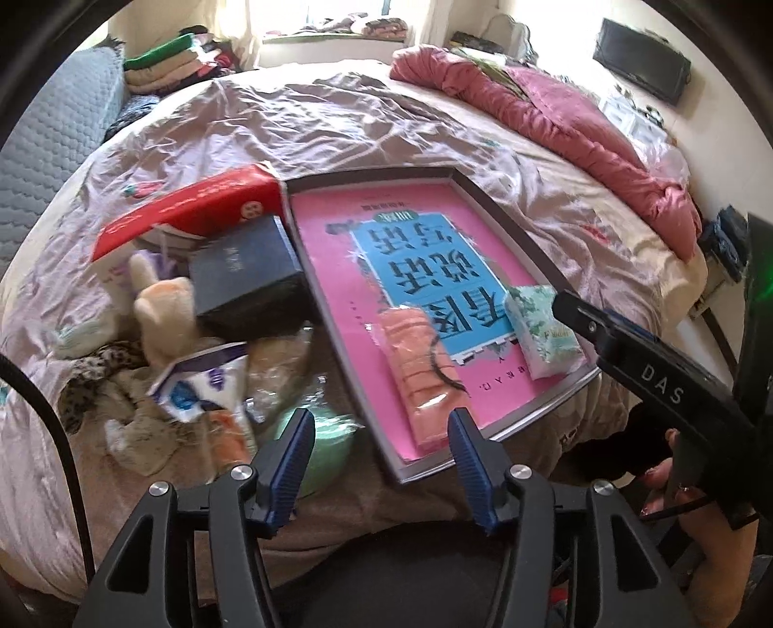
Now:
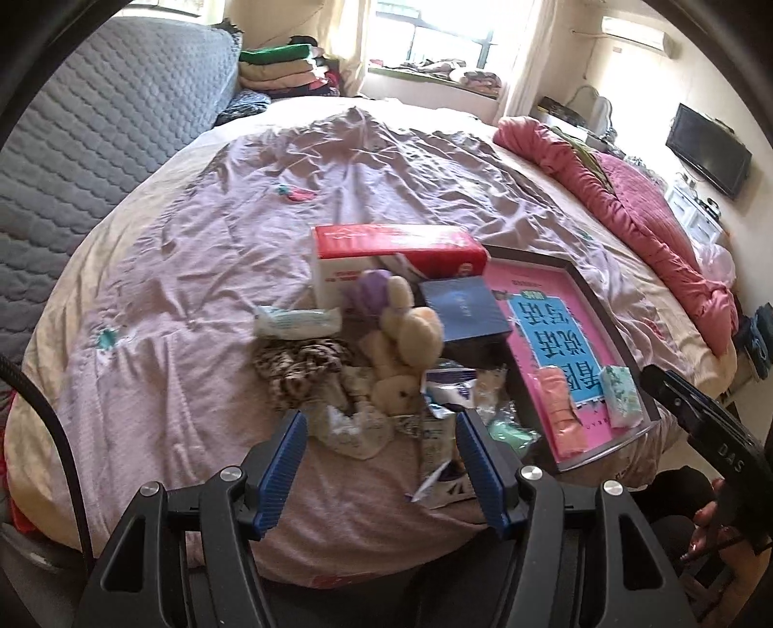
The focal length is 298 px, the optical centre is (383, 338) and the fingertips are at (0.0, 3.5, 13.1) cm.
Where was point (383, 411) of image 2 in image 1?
[157, 417]
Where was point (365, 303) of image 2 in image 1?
[132, 294]
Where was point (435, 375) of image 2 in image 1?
[186, 364]
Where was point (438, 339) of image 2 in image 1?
[173, 317]
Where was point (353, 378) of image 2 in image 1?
[129, 383]
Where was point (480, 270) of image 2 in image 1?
[276, 206]
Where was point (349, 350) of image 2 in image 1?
[130, 351]
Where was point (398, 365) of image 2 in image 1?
[164, 357]
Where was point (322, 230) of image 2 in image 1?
[107, 227]
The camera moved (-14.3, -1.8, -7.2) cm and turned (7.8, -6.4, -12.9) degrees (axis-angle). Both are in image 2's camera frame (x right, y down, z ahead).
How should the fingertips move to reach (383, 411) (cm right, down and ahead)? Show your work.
Match in image 1: (157, 417)
Lens distortion: too large to triangulate
Depth ≈ 23.1 cm
Right of the camera = (x − centre x) × depth / focal length = (383 − 383) × 23.1 / 298 = 0.0 cm
Down from the camera = (y − centre y) × depth / focal length = (411 − 338) × 23.1 / 298 = 5.7 cm
From the fingertips = (right, down, depth) − fingertips = (0.0, 5.7, 23.1) − (0.0, 3.5, 13.1) = (0.0, 2.2, 10.0) cm
Between the fingers? no
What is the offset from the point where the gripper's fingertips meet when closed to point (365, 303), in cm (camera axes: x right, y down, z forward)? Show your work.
Match in image 1: (132, 294)
Lens distortion: too large to triangulate
Depth ≈ 25.9 cm
Right of the camera = (x − centre x) × depth / focal length = (365 − 383) × 25.9 / 298 = -1.6 cm
Down from the camera = (y − centre y) × depth / focal length = (303 − 338) × 25.9 / 298 = -3.0 cm
From the fingertips = (right, down, depth) − fingertips = (-1.6, -3.0, 25.9) − (0.0, 3.5, 13.1) = (-1.6, -6.5, 12.8) cm
Between the fingers? no
